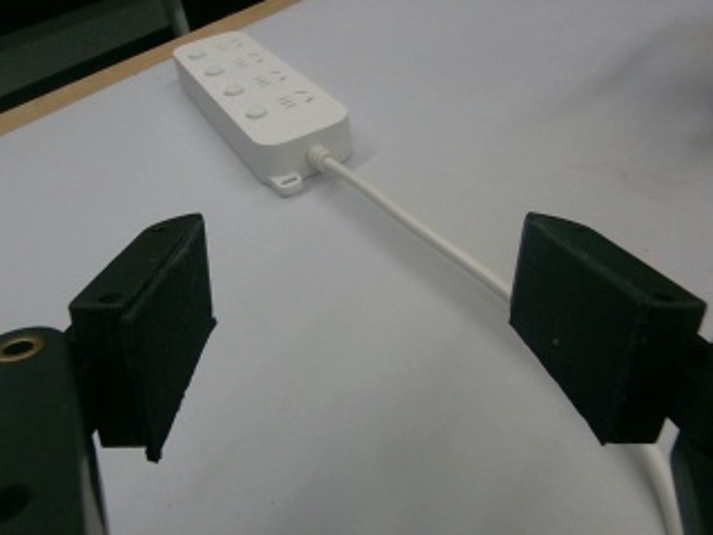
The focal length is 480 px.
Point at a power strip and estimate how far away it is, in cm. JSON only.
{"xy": [275, 117], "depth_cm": 31.7}
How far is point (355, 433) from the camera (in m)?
0.19
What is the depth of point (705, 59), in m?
0.37
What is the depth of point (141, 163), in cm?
35.6
